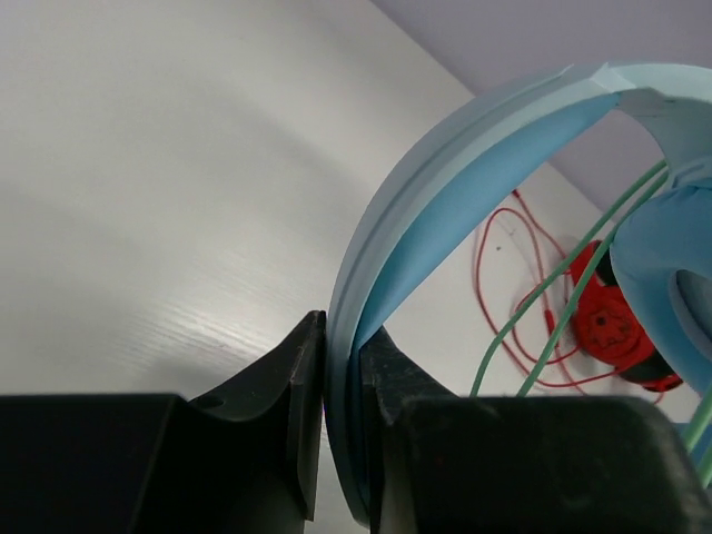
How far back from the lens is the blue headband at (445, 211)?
11.7 centimetres.
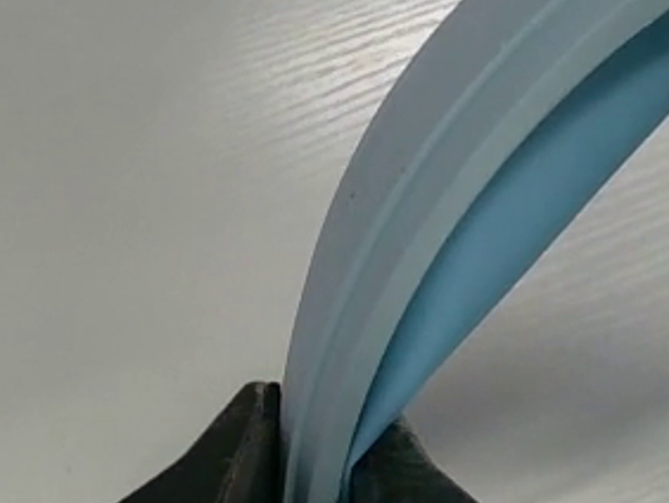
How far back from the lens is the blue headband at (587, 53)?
10.1 centimetres.
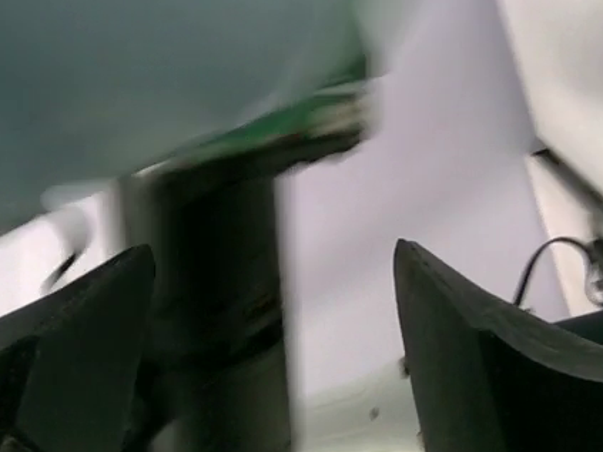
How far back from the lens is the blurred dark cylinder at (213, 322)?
17.1 centimetres.
